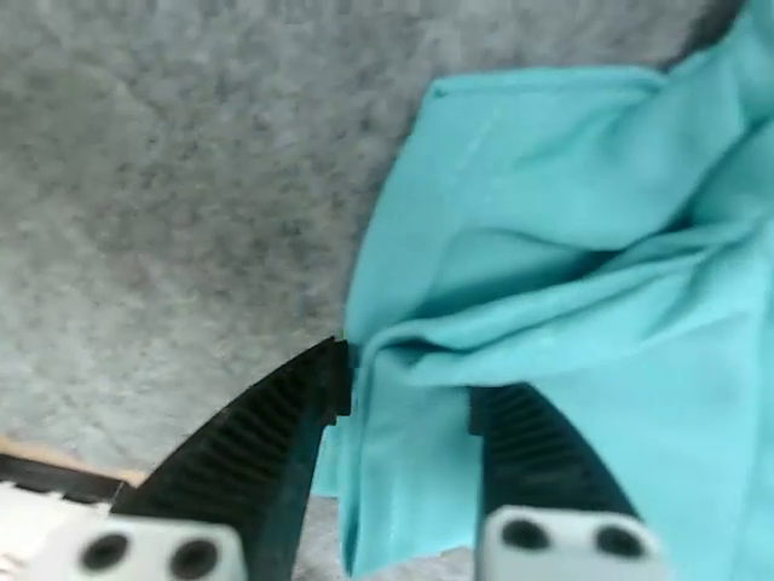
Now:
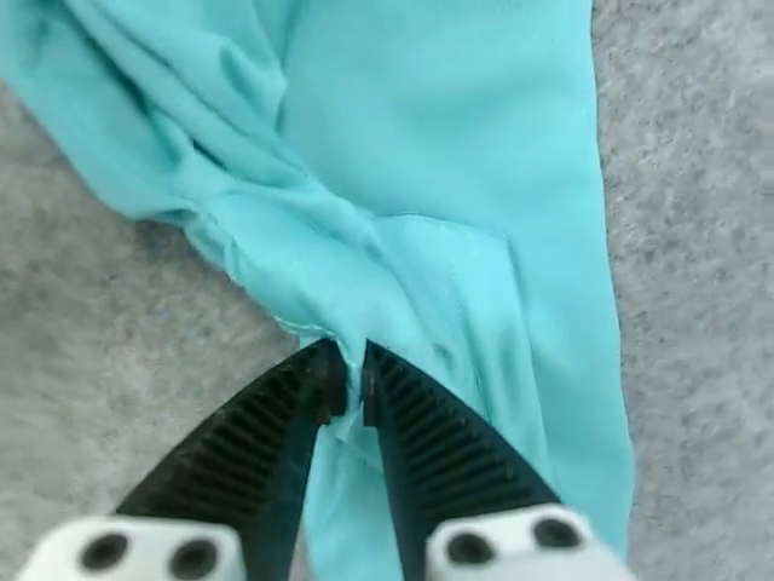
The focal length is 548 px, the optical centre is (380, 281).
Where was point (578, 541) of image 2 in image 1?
on the gripper
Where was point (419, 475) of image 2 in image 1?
on the gripper
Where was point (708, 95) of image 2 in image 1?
out of view
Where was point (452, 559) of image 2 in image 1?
on the gripper
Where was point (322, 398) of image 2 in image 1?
on the gripper
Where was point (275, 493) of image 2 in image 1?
on the gripper
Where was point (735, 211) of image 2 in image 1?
out of view
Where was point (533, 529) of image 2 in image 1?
on the gripper
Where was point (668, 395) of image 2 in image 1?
out of view
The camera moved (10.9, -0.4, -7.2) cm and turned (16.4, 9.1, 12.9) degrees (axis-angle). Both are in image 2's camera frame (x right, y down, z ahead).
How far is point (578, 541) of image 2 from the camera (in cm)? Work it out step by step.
Same point in image 1: it moves with the camera, so can't triangulate
Depth ≈ 7.5 cm
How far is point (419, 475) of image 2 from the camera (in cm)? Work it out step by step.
Same point in image 1: it moves with the camera, so can't triangulate
Depth ≈ 9.2 cm
